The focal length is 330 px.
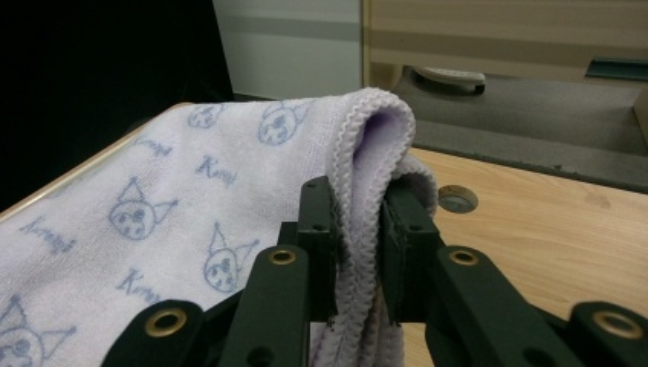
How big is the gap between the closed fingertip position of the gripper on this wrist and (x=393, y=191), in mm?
24

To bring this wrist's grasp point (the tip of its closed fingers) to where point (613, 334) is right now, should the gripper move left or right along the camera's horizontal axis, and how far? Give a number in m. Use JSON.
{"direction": "right", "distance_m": 0.037}

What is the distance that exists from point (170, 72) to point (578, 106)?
1.835m

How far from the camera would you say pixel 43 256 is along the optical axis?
0.421ft

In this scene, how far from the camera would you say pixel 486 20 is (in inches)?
44.22

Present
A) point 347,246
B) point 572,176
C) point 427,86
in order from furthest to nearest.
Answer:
point 427,86, point 572,176, point 347,246

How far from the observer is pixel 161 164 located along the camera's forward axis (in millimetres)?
161

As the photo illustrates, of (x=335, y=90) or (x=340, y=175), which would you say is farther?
(x=335, y=90)

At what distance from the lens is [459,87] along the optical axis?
1.776 meters

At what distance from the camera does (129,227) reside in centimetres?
14.1

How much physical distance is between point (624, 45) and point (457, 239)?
112.4 centimetres

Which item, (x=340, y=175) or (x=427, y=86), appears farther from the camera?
(x=427, y=86)

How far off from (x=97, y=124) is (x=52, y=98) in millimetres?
178

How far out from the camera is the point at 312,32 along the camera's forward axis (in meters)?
1.395

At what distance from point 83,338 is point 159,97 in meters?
1.422

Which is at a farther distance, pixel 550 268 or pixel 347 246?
pixel 550 268

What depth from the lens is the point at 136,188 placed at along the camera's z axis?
0.152 meters

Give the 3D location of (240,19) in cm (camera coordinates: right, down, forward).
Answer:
(-36.7, -74.1, 148.0)

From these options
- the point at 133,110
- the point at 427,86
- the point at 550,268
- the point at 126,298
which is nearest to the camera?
the point at 126,298

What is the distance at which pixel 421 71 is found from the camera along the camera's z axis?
1785 millimetres

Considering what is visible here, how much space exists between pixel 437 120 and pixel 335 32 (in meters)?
0.618

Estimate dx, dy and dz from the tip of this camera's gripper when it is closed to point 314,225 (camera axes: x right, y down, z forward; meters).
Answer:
(-0.011, 0.001, -0.037)

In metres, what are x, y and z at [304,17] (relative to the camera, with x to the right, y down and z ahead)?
(-0.073, -0.690, 1.368)

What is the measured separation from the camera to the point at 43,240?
132 mm

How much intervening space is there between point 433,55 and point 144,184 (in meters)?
1.325

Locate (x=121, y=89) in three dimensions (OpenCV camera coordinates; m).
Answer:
(-0.745, -0.352, 1.221)

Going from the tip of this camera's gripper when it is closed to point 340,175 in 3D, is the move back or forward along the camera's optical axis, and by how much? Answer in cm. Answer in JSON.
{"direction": "back", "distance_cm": 2.2}
